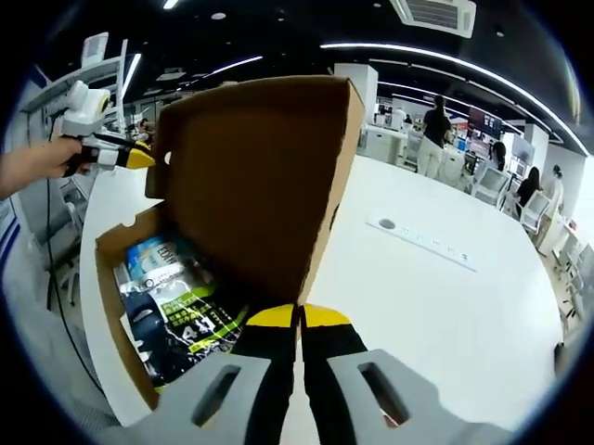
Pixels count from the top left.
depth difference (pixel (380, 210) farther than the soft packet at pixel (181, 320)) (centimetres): 32.8
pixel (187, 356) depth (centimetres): 11.2
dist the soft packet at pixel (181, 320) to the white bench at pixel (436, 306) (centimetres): 34.1
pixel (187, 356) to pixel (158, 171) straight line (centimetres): 27.5
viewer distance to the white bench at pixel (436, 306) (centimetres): 22.8
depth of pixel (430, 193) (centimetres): 60.7
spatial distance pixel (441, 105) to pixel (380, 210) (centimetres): 244.7
